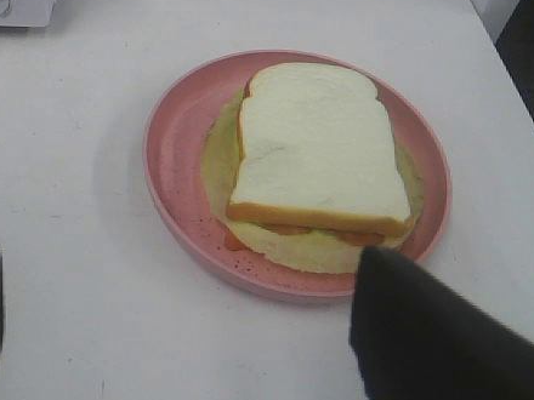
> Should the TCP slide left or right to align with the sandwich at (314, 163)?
Right.
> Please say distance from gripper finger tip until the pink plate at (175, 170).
0.313 m.
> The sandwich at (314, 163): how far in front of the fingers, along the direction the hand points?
0.251 m.
